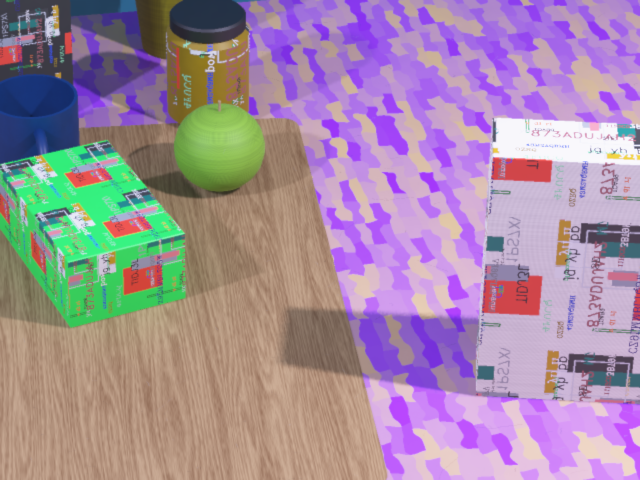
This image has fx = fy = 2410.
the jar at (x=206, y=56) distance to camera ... 222 cm
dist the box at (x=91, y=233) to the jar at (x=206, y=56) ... 29 cm
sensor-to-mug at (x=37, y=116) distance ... 221 cm
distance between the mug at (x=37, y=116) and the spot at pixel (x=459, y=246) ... 41 cm
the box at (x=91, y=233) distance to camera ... 200 cm
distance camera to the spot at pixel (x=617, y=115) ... 231 cm
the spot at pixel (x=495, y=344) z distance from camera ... 190 cm
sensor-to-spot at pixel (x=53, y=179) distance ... 207 cm
